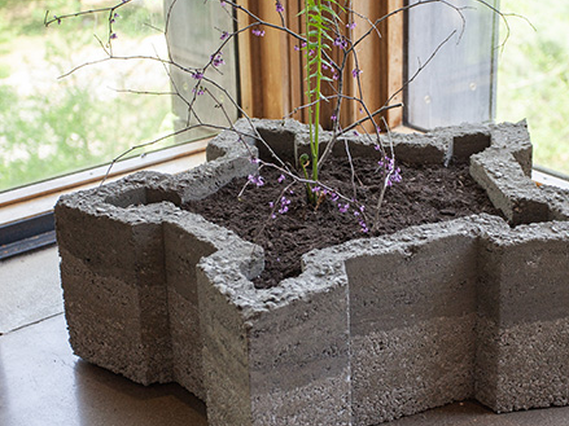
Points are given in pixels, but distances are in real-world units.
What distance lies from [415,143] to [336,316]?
2.77 feet

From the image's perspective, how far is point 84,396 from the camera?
2317 mm

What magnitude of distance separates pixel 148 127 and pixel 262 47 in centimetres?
55

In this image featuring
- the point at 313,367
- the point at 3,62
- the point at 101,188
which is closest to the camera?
the point at 313,367

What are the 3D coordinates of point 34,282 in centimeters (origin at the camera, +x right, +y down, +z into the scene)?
(-79, 22, 286)

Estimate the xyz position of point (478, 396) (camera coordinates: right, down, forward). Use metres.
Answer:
(0.49, 0.46, 2.20)

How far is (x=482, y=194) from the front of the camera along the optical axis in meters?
2.38

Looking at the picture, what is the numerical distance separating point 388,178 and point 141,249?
63 cm

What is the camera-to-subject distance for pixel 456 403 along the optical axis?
2.21 m

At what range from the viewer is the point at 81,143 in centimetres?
332

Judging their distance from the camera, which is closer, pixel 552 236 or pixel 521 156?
pixel 552 236

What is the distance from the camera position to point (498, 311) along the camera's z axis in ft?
6.73

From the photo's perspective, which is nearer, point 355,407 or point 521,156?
point 355,407

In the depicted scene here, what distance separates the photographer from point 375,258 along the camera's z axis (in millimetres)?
1986

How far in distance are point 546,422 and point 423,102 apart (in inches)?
69.5

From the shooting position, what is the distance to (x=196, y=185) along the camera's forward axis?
2.40 m

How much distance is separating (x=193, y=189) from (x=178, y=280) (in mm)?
310

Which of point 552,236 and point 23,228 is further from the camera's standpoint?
point 23,228

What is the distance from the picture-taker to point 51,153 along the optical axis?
10.7 feet

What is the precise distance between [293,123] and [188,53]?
1.01 metres

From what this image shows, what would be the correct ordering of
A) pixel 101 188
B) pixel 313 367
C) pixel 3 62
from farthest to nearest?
pixel 3 62, pixel 101 188, pixel 313 367

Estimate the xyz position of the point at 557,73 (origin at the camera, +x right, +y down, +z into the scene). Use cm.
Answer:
(102, -52, 321)

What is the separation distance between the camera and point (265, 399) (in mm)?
1851
